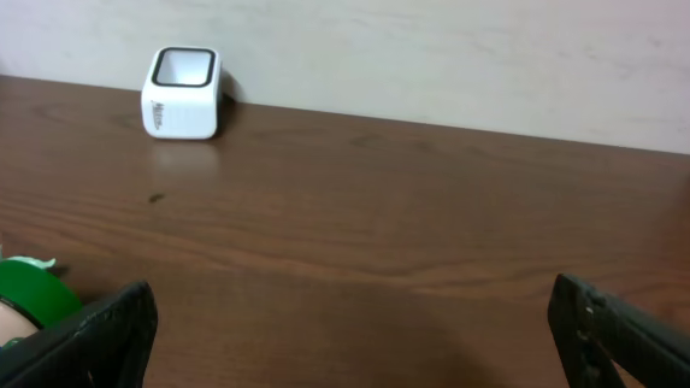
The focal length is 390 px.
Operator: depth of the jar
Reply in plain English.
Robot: 20.6 cm, roughly.
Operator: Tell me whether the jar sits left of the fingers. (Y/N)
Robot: Y
